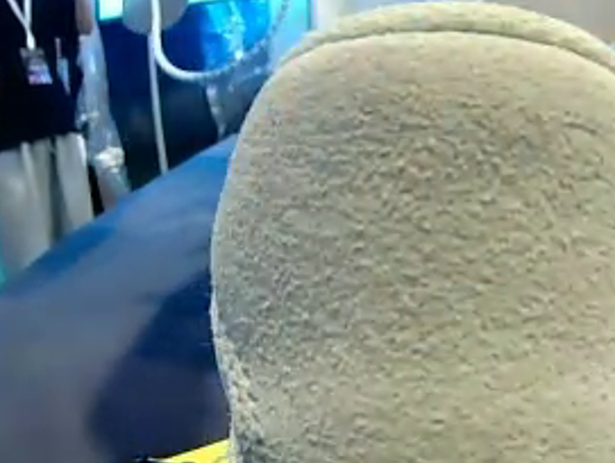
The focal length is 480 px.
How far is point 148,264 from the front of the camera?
341 millimetres

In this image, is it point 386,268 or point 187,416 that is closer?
point 386,268

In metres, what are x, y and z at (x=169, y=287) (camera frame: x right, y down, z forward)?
(-0.090, 0.034, 0.297)

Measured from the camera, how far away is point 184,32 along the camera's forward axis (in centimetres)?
199.0

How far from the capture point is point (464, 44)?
0.179ft

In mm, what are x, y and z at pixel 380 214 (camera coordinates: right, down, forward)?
(8, -2, 55)

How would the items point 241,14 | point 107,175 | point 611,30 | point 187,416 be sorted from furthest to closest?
point 107,175
point 241,14
point 611,30
point 187,416

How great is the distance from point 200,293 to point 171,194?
0.919 ft

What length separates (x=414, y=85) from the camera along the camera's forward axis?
0.180 ft

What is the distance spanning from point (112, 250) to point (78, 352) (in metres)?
0.160

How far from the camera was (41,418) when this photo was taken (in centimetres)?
18.4

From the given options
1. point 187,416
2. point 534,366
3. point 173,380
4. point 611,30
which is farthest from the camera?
point 611,30

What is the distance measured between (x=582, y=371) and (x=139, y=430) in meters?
0.173

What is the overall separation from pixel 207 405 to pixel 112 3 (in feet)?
5.885

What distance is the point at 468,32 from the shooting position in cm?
5.7

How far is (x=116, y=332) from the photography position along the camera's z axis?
0.821ft

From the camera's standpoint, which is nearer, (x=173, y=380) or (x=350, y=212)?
(x=350, y=212)

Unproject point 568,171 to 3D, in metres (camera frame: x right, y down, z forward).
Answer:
(0.030, -0.008, 0.050)

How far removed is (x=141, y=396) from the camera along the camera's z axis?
0.194m

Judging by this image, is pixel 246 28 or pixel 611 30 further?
pixel 246 28

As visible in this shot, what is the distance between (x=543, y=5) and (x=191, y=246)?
5.743ft

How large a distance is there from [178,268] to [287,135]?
0.914 ft

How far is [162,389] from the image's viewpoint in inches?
7.77
